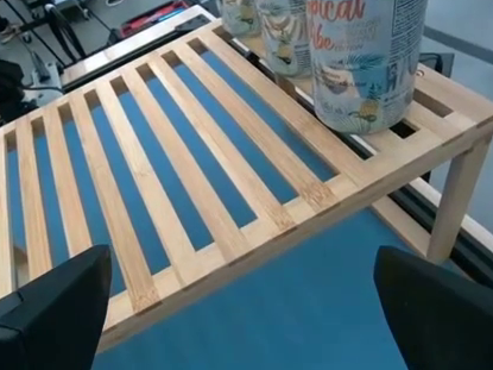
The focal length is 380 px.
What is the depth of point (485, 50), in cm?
171.4
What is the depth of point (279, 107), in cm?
26.5
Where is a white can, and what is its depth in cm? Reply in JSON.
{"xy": [365, 13], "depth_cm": 17.0}
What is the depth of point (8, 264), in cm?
24.3
